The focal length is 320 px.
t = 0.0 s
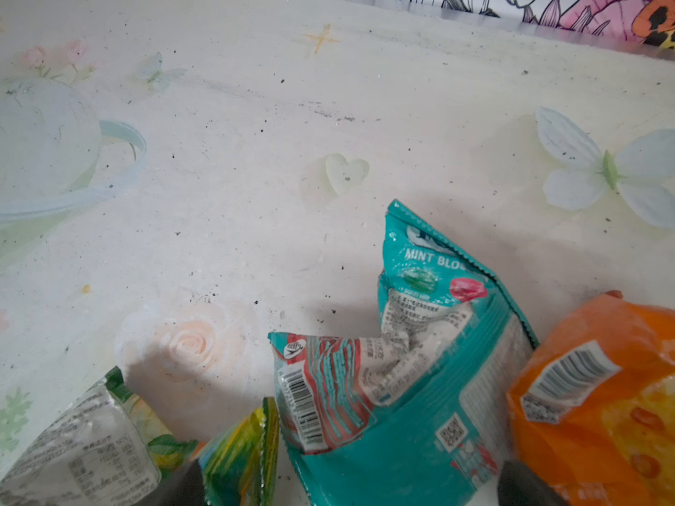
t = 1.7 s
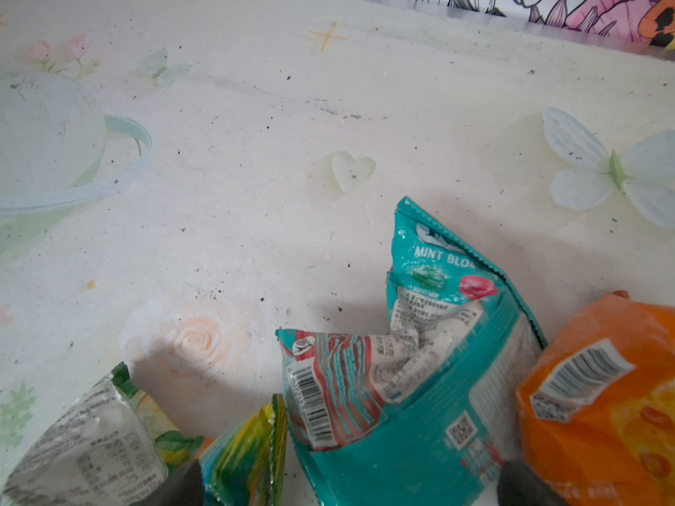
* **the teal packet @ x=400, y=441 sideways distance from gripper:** right by 2 centimetres
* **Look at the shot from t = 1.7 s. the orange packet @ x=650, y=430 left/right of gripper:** right
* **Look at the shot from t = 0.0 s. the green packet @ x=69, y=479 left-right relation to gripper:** left
